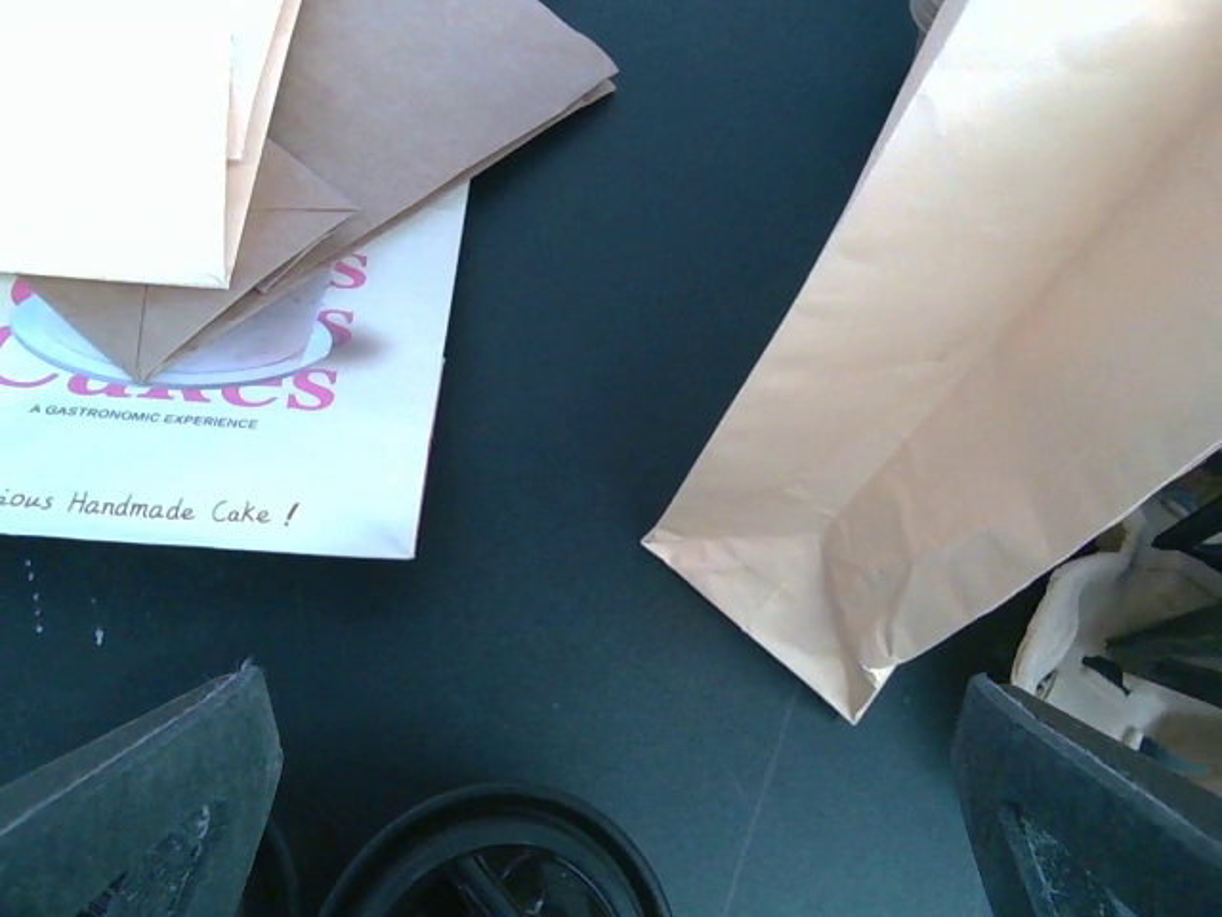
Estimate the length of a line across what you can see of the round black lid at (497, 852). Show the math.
Real size ≈ 6.8 cm
Edges: (359, 852), (640, 852)
Apparent size = 640 − 359 = 281 px
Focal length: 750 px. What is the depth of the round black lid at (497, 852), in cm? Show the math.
Distance from the camera = focal length × real size / apparent size = 750 × 6.8 / 281 = 18.1 cm
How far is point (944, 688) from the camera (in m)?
0.305
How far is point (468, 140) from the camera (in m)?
0.379
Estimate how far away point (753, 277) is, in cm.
39.0
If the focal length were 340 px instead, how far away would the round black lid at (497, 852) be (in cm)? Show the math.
Distance from the camera = focal length × real size / apparent size = 340 × 6.8 / 281 = 8.2 cm
